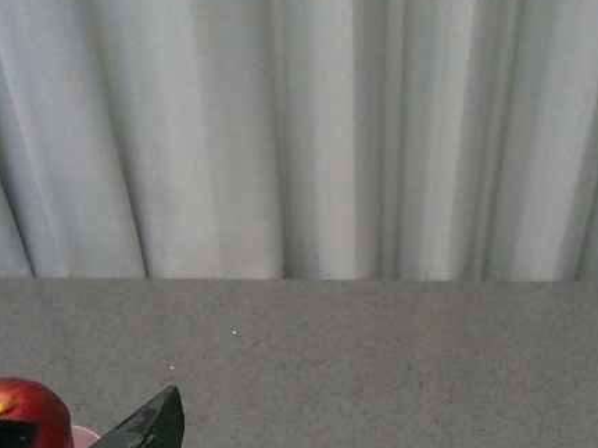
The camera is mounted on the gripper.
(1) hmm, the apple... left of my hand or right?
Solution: left
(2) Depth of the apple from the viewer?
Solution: 12 inches
